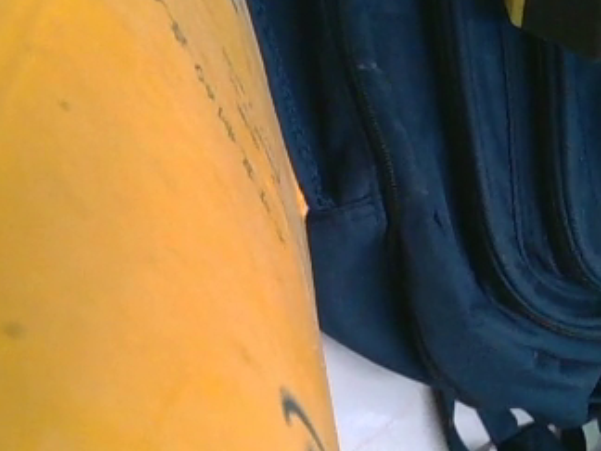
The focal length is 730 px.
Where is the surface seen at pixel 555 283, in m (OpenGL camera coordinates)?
(0.116, -0.026, -0.333)

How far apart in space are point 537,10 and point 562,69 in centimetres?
6.0

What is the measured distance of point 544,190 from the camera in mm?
317

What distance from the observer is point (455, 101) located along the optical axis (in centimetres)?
29.3

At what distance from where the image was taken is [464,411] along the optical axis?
396 mm

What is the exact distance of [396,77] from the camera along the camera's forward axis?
11.37 inches

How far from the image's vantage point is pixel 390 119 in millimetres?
282

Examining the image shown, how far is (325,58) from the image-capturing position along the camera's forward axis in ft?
0.95

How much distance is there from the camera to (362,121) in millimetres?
286

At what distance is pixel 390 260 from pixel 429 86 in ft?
0.24

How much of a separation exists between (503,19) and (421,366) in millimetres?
157

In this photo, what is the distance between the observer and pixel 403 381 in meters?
0.36

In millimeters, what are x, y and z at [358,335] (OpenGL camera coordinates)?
(26, -49, -321)

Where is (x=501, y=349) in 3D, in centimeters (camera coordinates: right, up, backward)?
(9.3, -5.8, -33.8)

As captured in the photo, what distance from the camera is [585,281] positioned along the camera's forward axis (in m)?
0.33
